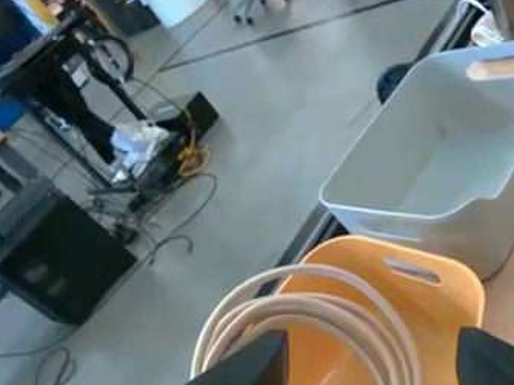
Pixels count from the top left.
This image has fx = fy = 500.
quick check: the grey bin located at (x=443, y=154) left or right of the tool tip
right
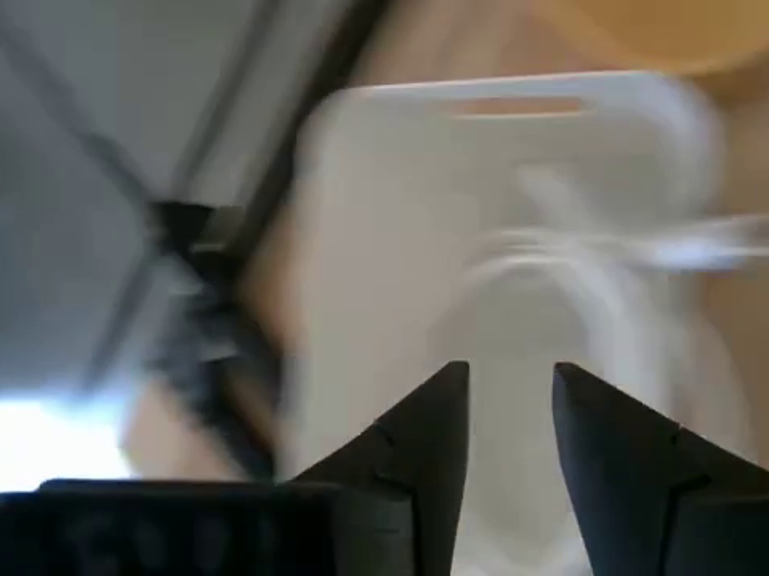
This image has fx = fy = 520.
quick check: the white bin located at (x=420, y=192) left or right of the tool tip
left
